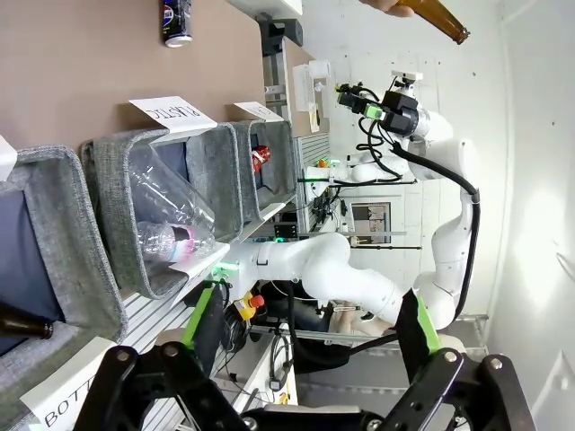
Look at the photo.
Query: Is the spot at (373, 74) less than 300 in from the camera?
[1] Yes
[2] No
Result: 1
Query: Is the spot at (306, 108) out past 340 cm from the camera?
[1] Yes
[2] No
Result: 2
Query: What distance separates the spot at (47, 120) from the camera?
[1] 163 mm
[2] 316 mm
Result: 2
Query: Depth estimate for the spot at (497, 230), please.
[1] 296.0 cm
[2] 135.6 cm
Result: 1
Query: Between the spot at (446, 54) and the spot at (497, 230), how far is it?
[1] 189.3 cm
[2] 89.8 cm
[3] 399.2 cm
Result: 1
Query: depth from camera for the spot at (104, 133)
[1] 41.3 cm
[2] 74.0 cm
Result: 1
